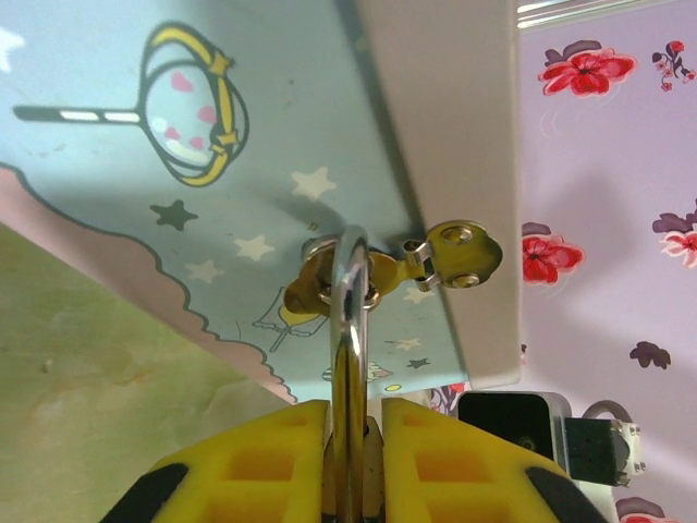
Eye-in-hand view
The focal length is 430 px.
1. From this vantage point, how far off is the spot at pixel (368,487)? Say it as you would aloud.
seventy-one millimetres
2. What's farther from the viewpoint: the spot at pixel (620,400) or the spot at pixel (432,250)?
the spot at pixel (620,400)
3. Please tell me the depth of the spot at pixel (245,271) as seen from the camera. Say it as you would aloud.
eighty-four millimetres
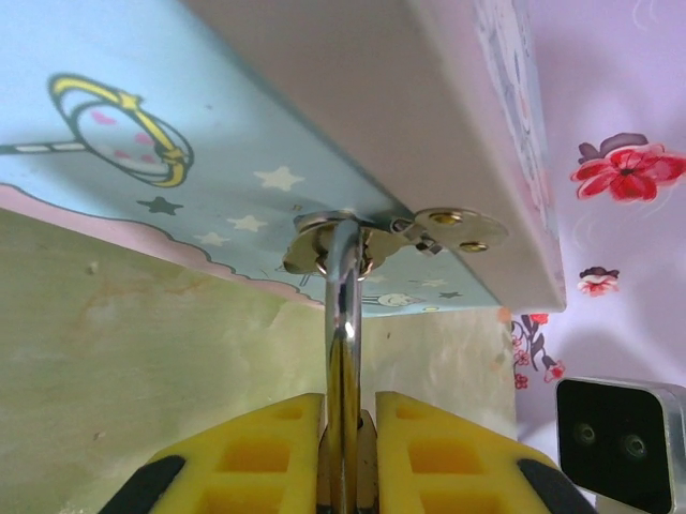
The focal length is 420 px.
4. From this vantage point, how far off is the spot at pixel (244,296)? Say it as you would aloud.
one hundred twenty-seven millimetres
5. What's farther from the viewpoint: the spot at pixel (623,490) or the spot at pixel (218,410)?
the spot at pixel (623,490)
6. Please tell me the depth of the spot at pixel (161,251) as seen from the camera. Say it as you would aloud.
ninety-five millimetres
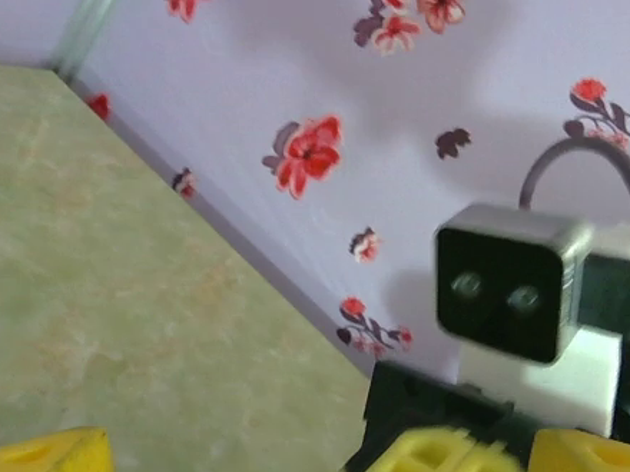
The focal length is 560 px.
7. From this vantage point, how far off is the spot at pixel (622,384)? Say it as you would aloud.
two hundred nineteen millimetres
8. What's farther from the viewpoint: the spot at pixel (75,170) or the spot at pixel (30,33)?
the spot at pixel (30,33)
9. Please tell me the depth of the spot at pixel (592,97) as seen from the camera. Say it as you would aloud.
six hundred five millimetres
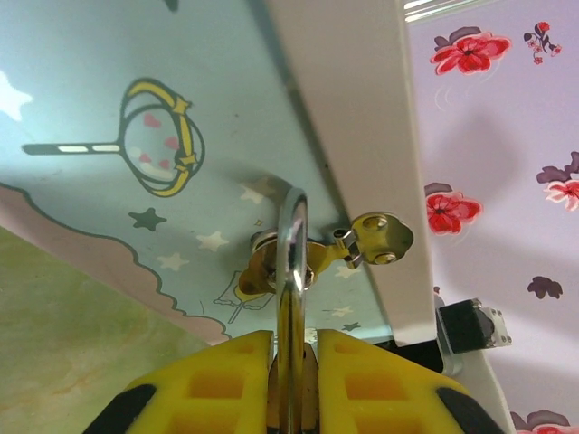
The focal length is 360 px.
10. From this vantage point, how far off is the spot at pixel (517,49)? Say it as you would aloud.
five hundred seventy-five millimetres
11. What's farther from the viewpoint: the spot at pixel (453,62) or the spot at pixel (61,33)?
the spot at pixel (453,62)
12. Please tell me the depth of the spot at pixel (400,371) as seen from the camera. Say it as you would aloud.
seventy millimetres
